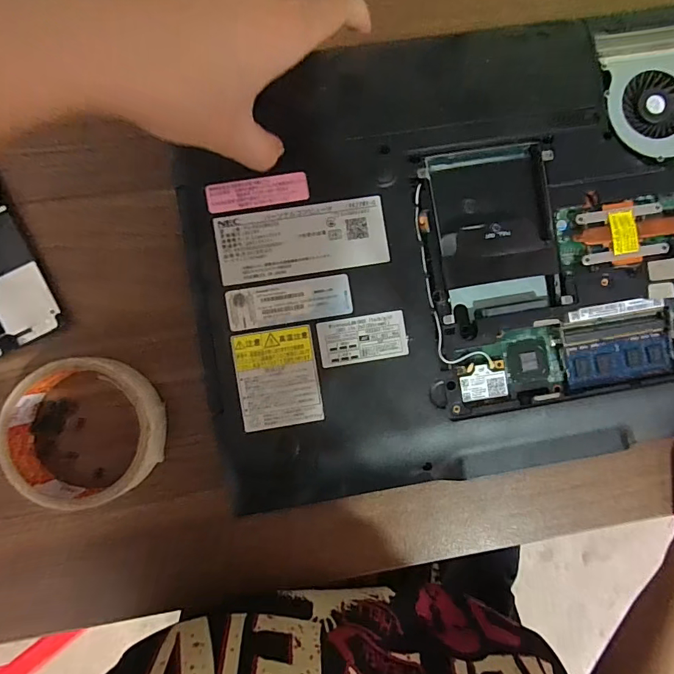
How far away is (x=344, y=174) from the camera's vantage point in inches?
9.84

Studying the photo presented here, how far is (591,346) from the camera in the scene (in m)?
0.25

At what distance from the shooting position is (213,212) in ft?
0.82

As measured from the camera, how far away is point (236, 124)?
18.9 cm

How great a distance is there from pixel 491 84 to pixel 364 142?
0.09 metres

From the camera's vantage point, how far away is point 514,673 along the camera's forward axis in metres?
0.23

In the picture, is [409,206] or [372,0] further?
[372,0]

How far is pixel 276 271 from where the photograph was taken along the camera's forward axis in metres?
0.25

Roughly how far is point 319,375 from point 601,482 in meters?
0.21

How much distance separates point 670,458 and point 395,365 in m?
0.21

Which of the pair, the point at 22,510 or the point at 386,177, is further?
the point at 22,510

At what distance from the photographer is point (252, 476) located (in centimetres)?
25.4

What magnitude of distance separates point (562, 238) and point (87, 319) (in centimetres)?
30.8

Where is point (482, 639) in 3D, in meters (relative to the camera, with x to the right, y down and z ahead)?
(0.096, 0.198, 0.261)

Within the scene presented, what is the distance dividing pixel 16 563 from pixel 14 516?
0.102 ft

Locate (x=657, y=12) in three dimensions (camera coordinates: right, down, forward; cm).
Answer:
(20.0, -20.2, 24.9)

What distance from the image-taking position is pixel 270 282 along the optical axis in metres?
0.25

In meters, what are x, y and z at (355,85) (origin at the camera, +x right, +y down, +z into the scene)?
(0.012, -0.146, 0.251)

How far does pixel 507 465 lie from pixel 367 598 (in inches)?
4.63

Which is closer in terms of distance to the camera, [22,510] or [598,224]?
[598,224]

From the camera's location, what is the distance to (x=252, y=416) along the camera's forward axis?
245 mm
